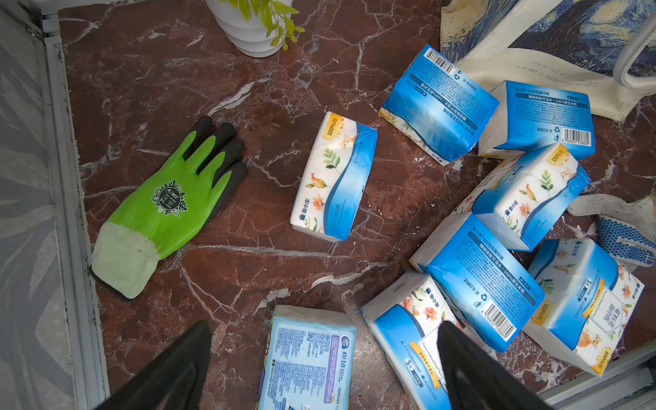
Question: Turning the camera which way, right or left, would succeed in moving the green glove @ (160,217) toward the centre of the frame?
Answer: Left.

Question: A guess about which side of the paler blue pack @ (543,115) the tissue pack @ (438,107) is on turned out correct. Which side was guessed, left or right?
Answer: Left.

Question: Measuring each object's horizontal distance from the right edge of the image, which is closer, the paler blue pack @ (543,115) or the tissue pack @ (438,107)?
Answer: The paler blue pack.

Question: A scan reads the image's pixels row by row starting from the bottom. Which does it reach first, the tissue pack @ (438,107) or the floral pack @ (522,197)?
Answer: The floral pack.

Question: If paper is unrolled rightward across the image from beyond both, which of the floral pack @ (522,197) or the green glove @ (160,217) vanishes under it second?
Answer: The floral pack.

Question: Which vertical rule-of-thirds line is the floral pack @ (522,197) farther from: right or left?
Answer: Left.

